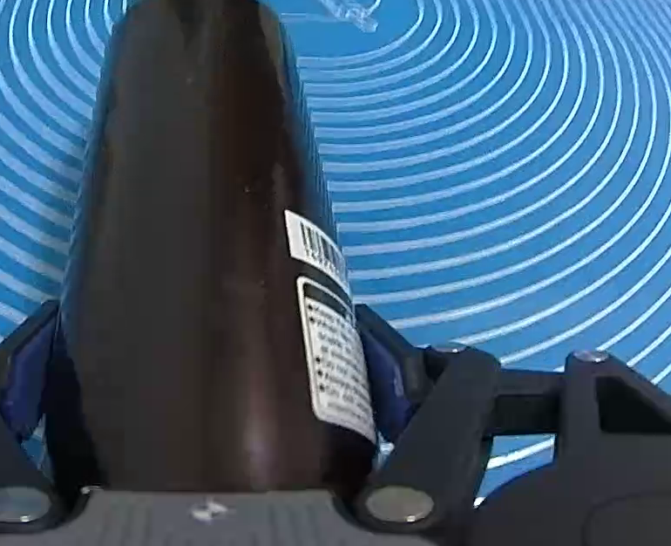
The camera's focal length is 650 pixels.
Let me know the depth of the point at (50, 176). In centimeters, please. Estimated at 21.1 cm.
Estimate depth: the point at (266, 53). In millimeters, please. The depth is 168 mm.
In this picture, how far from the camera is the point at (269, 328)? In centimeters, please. Somewhere near 10.7 cm.
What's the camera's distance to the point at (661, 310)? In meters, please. Roughly 0.203 m.
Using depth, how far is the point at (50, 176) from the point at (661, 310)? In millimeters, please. Around 217 mm, point to point.
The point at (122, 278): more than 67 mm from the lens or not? Yes.
